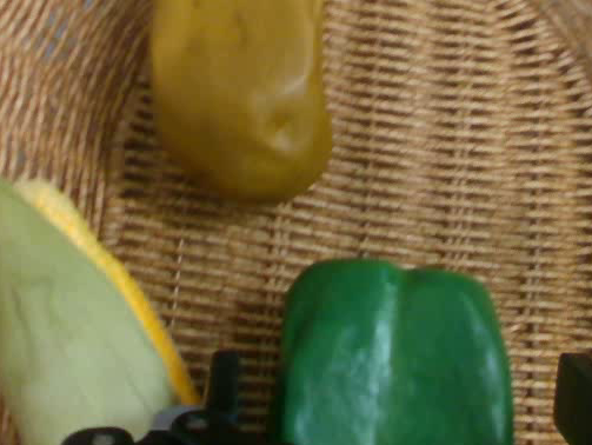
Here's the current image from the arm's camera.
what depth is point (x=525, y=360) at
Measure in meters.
Around 0.236 m
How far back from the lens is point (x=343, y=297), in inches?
Around 7.2 in
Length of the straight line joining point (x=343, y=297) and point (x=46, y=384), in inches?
Around 3.2 in
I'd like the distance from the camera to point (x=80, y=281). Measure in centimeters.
Around 19.3 cm
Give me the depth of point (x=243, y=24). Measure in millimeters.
Around 205 mm
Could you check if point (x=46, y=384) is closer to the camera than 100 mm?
No
